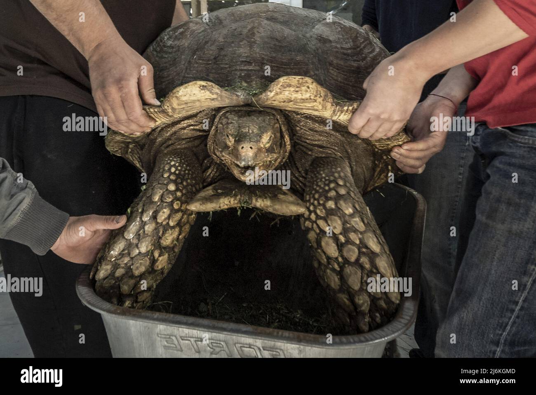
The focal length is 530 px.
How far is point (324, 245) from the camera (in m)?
0.812
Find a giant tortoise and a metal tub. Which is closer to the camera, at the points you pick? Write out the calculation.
Giant tortoise: pixel (255, 132), depth: about 81.4 cm
Metal tub: pixel (271, 342), depth: about 62.2 cm
Compare the depths: 62.2 < 81.4
Closer: metal tub
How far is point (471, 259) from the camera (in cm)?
75.2
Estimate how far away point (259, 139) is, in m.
0.809
